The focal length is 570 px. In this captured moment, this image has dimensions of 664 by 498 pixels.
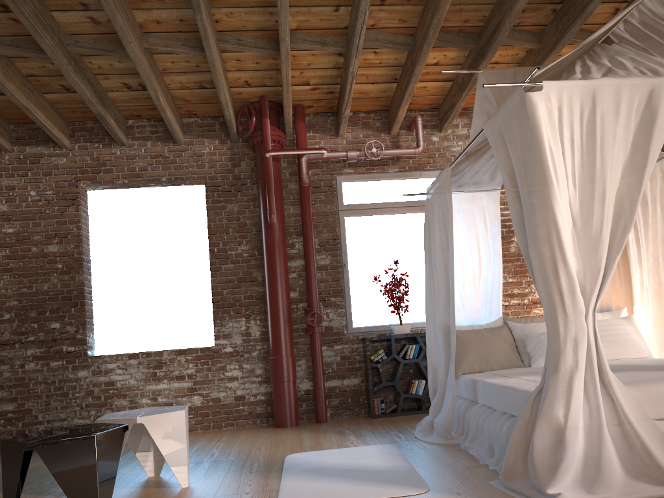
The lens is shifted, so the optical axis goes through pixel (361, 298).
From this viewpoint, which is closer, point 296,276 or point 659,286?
point 659,286

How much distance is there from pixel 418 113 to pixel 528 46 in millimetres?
1615

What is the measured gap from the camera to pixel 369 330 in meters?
6.35

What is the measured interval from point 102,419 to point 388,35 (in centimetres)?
379

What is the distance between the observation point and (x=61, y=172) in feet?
19.8

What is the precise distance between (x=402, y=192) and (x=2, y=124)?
167 inches

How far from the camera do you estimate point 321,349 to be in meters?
5.99

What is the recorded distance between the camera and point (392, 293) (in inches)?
237

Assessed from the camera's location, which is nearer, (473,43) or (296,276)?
(473,43)

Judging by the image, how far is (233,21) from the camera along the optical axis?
458 cm

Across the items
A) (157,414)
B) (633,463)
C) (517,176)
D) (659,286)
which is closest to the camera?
(633,463)

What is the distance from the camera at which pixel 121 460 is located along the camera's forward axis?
4.77m

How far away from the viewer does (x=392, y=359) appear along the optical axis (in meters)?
6.28

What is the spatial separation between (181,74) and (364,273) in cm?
271

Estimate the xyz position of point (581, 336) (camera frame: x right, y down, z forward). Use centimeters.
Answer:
(109, 19, 283)

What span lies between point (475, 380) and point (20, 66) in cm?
468

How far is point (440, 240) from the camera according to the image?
4.66 m

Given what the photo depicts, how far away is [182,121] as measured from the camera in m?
6.21

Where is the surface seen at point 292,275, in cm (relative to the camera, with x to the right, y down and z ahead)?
(-74, -25, 622)

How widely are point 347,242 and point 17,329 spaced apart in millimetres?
3544

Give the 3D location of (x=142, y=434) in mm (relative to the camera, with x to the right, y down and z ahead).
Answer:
(-1534, 956, 4031)

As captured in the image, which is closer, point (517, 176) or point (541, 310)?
point (517, 176)

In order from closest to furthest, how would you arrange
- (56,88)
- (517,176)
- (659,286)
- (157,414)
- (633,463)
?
(633,463) < (517,176) < (157,414) < (659,286) < (56,88)
